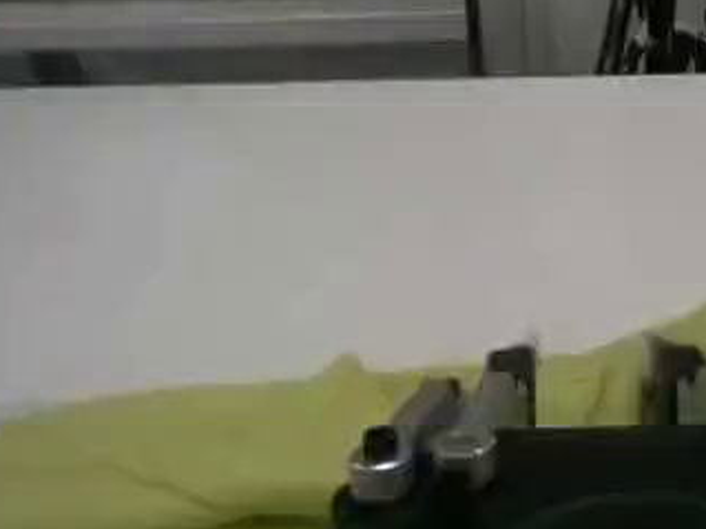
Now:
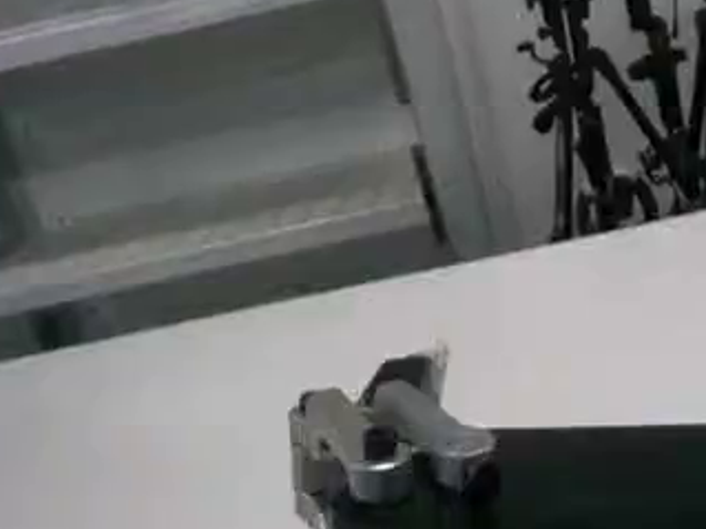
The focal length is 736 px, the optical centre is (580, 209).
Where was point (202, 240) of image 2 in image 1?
[218, 11]
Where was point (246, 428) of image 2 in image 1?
[226, 214]
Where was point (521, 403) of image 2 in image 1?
[552, 249]
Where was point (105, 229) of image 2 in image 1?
out of view
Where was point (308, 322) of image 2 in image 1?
[316, 111]
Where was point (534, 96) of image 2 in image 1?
out of view
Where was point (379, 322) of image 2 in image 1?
[397, 126]
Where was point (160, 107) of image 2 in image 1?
out of view
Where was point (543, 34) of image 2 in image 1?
out of view
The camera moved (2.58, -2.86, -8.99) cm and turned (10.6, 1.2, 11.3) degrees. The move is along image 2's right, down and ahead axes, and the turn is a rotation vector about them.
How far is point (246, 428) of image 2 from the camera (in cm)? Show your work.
Match in image 1: (226, 214)
Lens distortion: small
Corrected for the turn = (226, 214) rotated by (-10.6, -1.2, -11.3) degrees = (219, 426)
Shift in x = 219 - 246 = -27 px
Pixels from centre = 219 - 580 = -361 px
Depth = (focal length · move right - pixels from centre · move ahead) / shift = (736 · 2.58 - (-361) · (-8.99)) / (-27) = (1898.88 - 3245.39) / (-27) = -1346.51 / (-27) = 49.9 cm
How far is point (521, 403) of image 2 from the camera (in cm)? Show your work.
Match in image 1: (552, 249)
Lens distortion: small
Corrected for the turn = (552, 249) rotated by (-10.6, -1.2, -11.3) degrees = (558, 394)
Shift in x = 558 - 521 = 37 px
Pixels from centre = 558 - 580 = -22 px
Depth = (focal length · move right - pixels from centre · move ahead) / shift = (736 · 2.58 - (-22) · (-8.99)) / 37 = (1898.88 - 197.78) / 37 = 1701.1 / 37 = 46.0 cm
